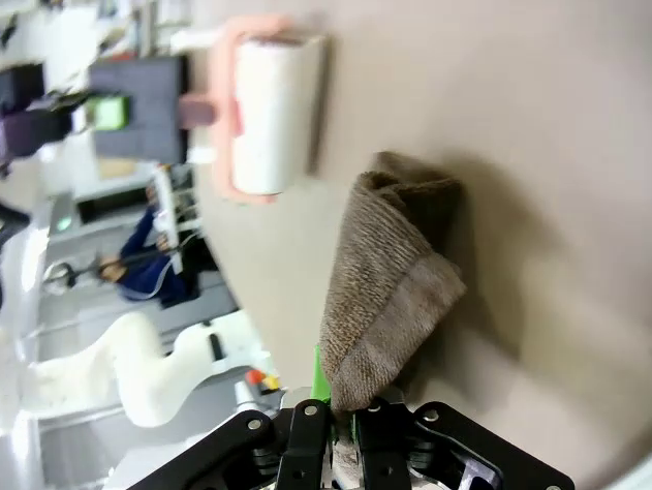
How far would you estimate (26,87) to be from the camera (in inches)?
9.27

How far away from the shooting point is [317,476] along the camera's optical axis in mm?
75

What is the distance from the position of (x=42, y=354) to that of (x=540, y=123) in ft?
13.749

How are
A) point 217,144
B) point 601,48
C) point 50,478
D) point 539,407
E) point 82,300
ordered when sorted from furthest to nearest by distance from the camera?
point 82,300 > point 50,478 > point 217,144 > point 539,407 > point 601,48

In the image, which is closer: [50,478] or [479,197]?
[479,197]

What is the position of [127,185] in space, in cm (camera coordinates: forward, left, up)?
(484.2, 282.5, 85.8)

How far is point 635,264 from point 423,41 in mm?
138

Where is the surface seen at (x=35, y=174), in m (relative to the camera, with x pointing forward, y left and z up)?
(3.871, 3.824, 0.957)

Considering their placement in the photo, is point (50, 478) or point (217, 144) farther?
point (50, 478)

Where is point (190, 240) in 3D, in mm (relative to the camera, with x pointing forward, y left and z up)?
(2254, 842, 31)

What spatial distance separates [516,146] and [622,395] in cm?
11.0

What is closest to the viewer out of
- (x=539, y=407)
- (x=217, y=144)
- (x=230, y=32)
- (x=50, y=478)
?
(x=539, y=407)

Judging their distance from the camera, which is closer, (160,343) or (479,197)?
(479,197)

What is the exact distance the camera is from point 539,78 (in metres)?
0.117

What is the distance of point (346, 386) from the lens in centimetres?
10.6

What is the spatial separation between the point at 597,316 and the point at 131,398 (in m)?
0.691

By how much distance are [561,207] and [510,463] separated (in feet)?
0.316

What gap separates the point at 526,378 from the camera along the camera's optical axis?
0.497 feet

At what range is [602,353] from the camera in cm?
11.5

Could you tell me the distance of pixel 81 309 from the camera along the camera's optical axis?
3442 millimetres

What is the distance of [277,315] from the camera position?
451mm

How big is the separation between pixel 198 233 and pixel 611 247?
235.3 centimetres

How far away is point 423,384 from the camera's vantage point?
224 millimetres
